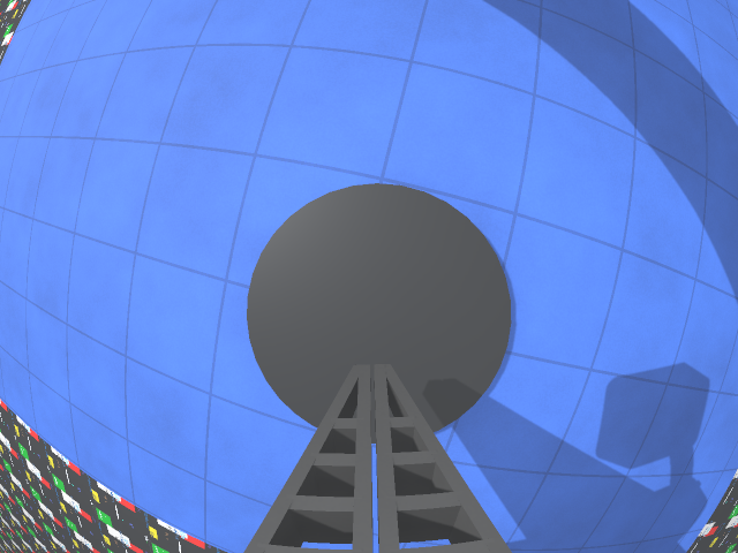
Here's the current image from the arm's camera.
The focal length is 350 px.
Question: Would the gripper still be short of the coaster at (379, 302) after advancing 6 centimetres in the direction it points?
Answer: No

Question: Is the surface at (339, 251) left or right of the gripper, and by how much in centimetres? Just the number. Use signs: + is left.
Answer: 1.1

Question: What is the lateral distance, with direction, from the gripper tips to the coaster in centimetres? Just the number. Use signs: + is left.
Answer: -0.3

